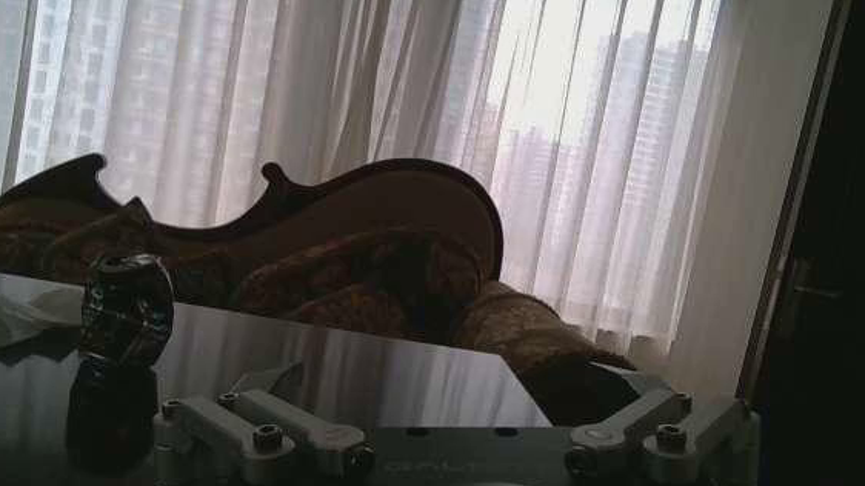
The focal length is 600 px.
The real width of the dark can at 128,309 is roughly 0.077 metres.
